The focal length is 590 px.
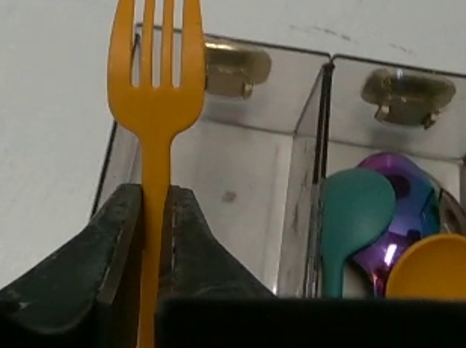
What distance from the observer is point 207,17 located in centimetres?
31.7

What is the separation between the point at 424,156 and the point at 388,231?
0.204ft

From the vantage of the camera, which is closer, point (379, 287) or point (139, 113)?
point (139, 113)

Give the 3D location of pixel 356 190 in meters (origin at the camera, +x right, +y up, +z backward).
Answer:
(0.053, -0.007, -0.262)

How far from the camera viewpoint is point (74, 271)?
0.090m

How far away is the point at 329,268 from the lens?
0.821 ft

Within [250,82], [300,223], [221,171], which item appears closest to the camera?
[300,223]

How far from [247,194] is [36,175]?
0.325ft

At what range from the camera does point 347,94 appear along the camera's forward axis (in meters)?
0.255

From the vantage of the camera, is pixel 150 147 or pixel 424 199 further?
pixel 424 199

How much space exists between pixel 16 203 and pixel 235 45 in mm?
123

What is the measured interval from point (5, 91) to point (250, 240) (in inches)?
5.60

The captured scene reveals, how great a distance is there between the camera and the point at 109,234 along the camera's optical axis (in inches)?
4.25

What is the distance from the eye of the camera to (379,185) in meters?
0.262

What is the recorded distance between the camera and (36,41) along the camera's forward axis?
30.0 cm

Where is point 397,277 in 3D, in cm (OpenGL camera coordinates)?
(6.2, -4.0, -23.6)

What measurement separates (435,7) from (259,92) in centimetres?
13.5

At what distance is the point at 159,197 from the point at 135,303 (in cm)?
3.4

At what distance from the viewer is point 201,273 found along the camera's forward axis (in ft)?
0.298

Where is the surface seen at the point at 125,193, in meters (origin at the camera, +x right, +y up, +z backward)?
(-0.025, -0.004, -0.136)

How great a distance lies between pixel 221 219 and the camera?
27.1 cm

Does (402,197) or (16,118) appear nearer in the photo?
(402,197)

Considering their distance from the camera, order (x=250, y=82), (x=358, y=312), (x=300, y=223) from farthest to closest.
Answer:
(x=250, y=82)
(x=300, y=223)
(x=358, y=312)
